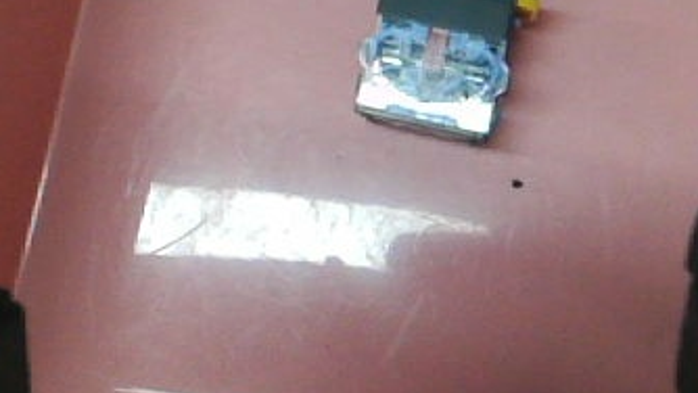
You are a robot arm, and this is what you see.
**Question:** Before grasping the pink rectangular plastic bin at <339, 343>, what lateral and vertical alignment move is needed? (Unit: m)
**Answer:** left by 0.000m / down by 0.092m

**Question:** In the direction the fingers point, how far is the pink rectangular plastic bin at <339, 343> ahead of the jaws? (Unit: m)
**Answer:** 0.124m

